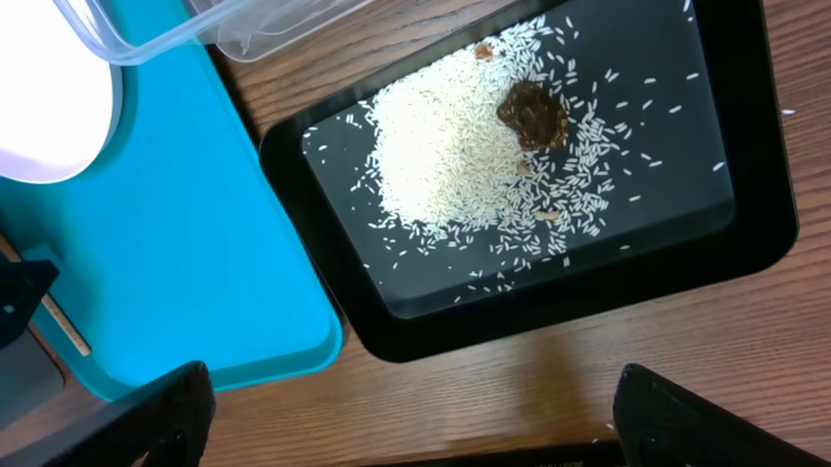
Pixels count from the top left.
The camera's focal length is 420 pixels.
how far do the fingers have to go forward to get to the big teal serving tray located at <186, 286> Approx. 23.9cm.
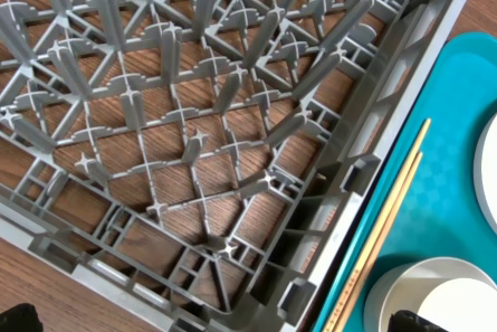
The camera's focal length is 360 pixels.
how far do the fingers have to go forward to get to the grey dish rack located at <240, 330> Approx. 12.4cm.
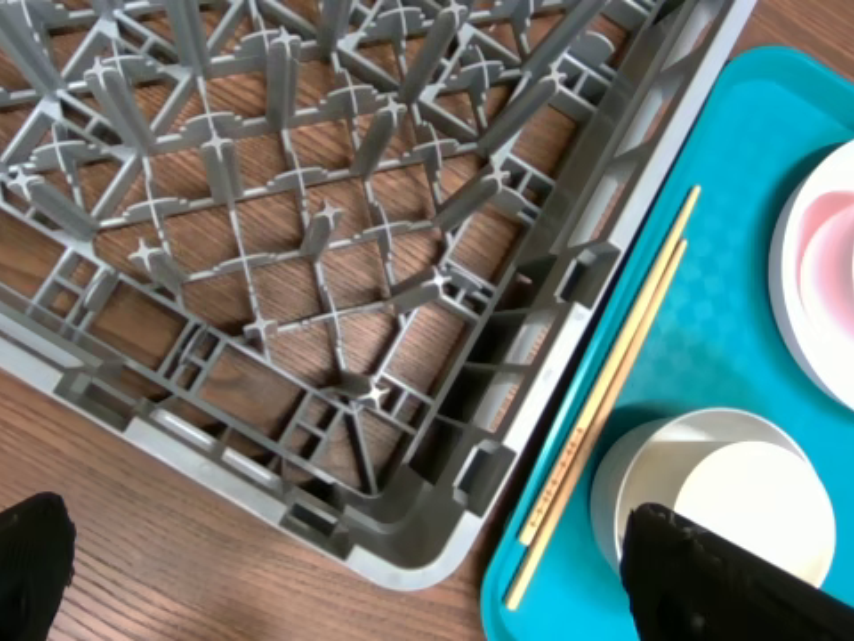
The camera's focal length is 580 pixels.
how far do the fingers have to go forward to get to the grey dish rack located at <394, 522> Approx. 12.5cm.
